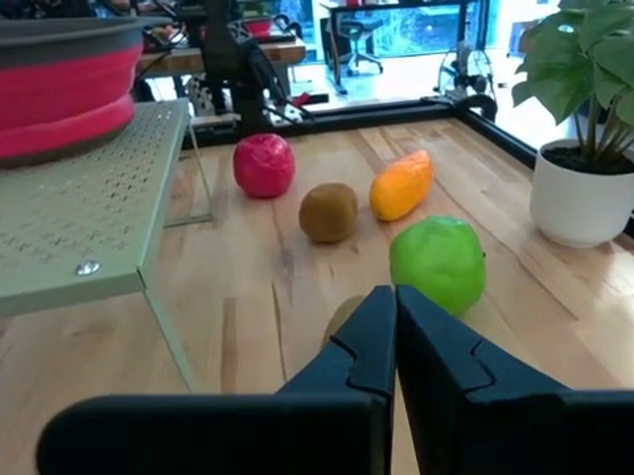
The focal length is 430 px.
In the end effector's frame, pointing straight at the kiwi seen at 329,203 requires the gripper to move down.
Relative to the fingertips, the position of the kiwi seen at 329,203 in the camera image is higher.
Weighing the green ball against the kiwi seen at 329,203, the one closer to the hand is the green ball.
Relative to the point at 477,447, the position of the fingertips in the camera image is higher.
